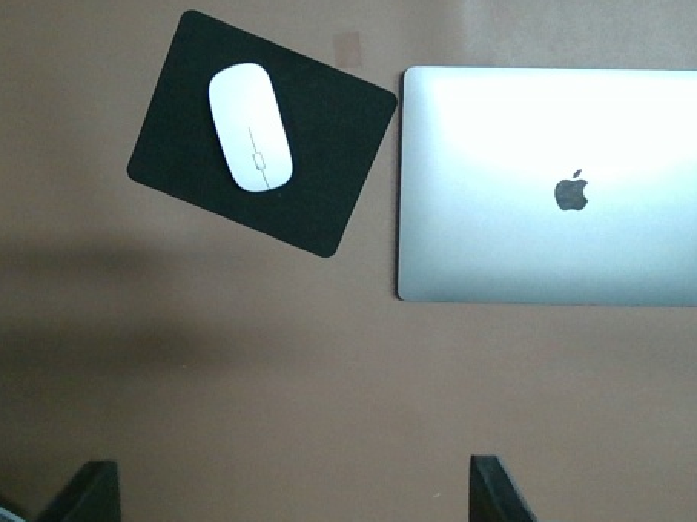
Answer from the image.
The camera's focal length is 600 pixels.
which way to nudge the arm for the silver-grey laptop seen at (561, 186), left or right right
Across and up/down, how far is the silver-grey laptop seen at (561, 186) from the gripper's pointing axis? right: 21.2 cm, up: 8.3 cm
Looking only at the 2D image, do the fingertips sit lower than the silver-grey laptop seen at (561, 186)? yes
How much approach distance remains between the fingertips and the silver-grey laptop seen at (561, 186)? roughly 37.6 cm
